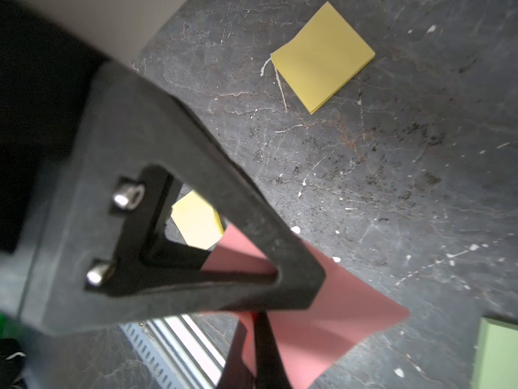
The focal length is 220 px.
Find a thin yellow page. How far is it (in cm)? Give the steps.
Location: (328, 52)
Opposite edges: (297, 34), (344, 84)
Size in pixels = sqrt((344 - 297)^2 + (84 - 34)^2) = 69 px
Real size: about 7.7 cm
Distance from the camera = focal length * real size / size in pixels = 220 * 7.7 / 69 = 24.6 cm
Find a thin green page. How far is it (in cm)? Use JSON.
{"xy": [513, 365], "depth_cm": 17.5}
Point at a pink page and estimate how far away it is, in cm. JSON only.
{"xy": [317, 334], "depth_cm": 8.2}
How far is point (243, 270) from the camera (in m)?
0.07
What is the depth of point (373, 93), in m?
0.22
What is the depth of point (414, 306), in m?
0.21
